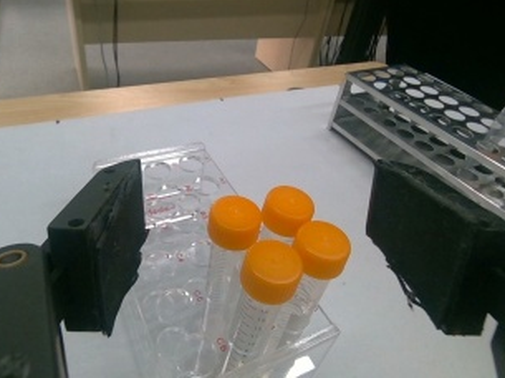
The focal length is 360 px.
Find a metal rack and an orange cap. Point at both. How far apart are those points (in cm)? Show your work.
Metal rack: pixel (418, 103), depth ~ 34.9 cm
Orange cap: pixel (272, 266), depth ~ 12.2 cm
Difference in the image plane ~ 20.4 cm
Depth difference = 34.9 - 12.2 = 22.7 cm
Total distance = sqrt(difference in the image plane**2 + depth difference**2) = sqrt(20.4**2 + 22.7**2) = 30.5 cm
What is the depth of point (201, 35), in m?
1.580
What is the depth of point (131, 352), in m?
0.213
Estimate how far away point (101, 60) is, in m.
1.486
